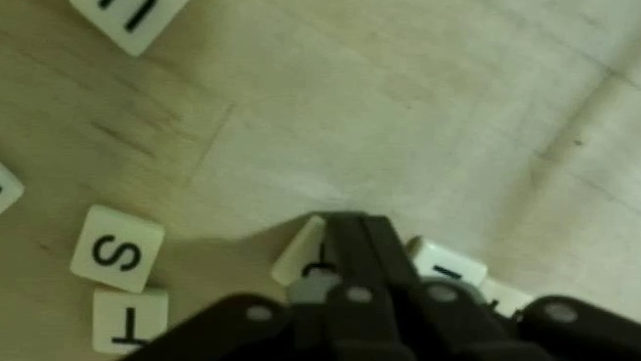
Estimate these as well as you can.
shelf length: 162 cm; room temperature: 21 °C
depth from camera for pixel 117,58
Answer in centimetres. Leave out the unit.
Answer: 15.1
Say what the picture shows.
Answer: A dark gripper is over a light wooden surface with small lettered tiles scattered on it.
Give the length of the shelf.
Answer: The shelf is 162 cm long.
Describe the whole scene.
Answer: Several pale tiles with dark letters or marks on them are scattered over a light wooden surface. A dark gripper reaches in from the bottom of the view, close to some of the tiles. The surface has a visible grain and some soft shadows.
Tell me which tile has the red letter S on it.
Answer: The S is black, not red.
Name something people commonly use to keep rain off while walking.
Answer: An umbrella
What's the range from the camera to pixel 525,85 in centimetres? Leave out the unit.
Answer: 16.6
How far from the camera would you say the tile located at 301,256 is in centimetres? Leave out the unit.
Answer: 17.7
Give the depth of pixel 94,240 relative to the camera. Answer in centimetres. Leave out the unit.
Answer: 16.5
